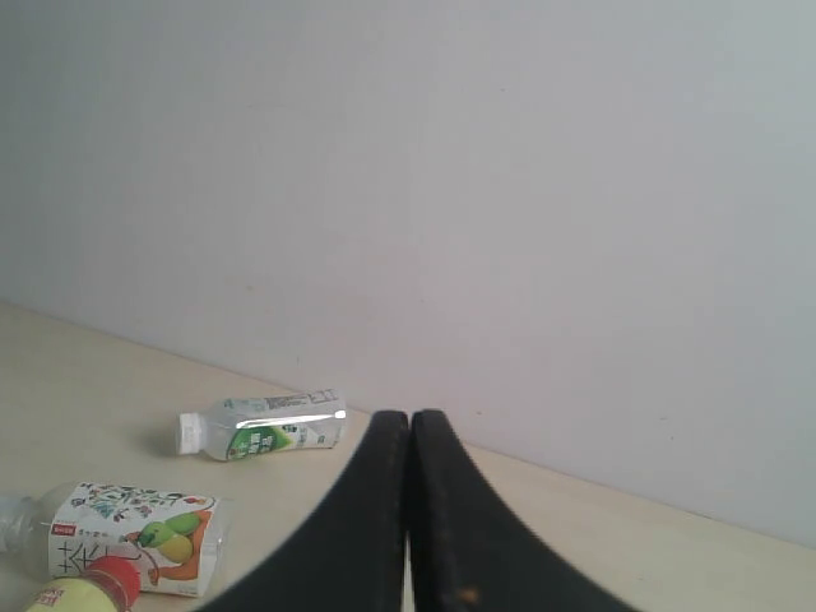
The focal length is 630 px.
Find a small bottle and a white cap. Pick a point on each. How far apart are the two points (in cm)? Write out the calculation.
Small bottle: at (239, 427), depth ≈ 63.8 cm
White cap: at (191, 423), depth ≈ 63.3 cm
Gap across the image ≈ 4.6 cm
Depth gap = 63.8 - 63.3 = 0.5 cm
Straight-line distance = sqrt(gap across the image^2 + depth gap^2) = sqrt(4.6^2 + 0.5^2) = 4.6 cm
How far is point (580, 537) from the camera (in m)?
0.623
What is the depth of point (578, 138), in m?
0.639
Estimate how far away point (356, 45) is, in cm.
69.3
